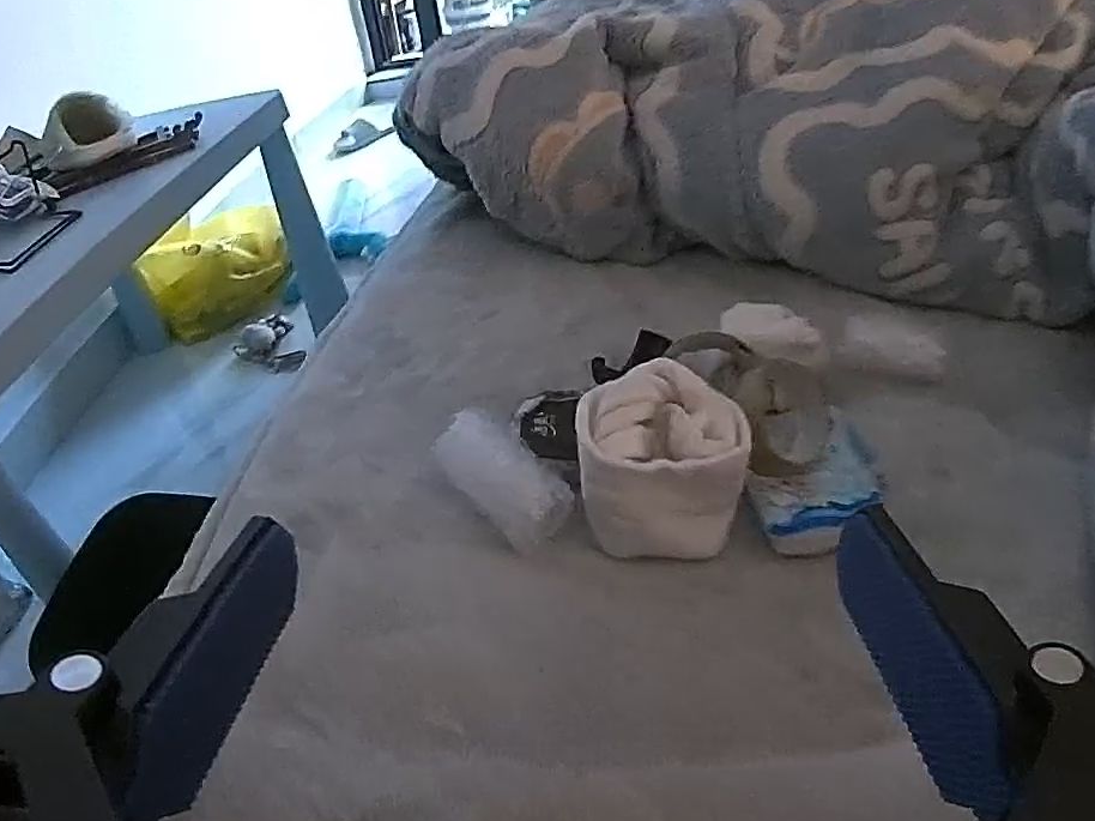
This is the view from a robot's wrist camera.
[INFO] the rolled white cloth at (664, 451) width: 6 cm
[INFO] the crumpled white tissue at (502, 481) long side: 7 cm
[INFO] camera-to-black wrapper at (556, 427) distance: 34 cm
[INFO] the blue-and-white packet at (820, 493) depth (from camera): 29 cm
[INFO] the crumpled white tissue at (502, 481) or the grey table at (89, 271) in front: The crumpled white tissue
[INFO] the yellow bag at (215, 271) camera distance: 130 cm
